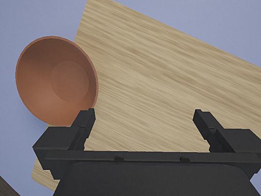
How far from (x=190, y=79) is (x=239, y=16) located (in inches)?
4.01

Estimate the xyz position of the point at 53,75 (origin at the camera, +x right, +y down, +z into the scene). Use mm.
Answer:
(-132, -39, 236)

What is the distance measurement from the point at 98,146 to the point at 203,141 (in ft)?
0.605

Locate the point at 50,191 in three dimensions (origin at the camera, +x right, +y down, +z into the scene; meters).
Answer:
(-0.174, 0.203, 0.297)

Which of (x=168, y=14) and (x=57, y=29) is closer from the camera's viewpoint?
(x=168, y=14)

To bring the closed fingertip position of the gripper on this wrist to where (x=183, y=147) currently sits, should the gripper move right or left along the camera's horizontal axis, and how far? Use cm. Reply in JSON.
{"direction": "right", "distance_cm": 7.8}

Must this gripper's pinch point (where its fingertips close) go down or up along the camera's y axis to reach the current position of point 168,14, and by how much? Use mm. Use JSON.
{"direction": "up", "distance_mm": 135}

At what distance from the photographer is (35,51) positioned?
0.205 m

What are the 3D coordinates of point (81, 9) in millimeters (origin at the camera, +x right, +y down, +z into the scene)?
(-76, -137, 213)

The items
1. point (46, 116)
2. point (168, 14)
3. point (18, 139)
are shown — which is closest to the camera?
point (168, 14)

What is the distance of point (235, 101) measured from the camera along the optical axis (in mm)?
208

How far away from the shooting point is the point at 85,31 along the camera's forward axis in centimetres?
21.8

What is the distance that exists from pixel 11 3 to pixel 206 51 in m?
0.321

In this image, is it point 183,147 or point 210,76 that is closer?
point 210,76

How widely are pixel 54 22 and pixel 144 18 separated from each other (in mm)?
147

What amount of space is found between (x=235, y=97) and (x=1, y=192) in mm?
1838

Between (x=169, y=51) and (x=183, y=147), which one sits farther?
(x=183, y=147)

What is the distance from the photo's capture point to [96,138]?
0.254 m

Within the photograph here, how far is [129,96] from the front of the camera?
0.229m

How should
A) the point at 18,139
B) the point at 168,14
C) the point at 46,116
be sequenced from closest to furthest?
the point at 168,14, the point at 46,116, the point at 18,139

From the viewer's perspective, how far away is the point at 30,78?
0.222 m

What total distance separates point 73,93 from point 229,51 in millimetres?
251

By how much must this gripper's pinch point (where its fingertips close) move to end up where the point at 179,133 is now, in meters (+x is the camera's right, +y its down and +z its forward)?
(0.070, 0.045, 0.107)

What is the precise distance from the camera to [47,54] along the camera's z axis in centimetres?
21.6

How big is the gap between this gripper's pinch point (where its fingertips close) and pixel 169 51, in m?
0.128

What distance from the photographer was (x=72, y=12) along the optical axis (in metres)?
0.216

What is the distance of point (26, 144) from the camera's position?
28.0cm
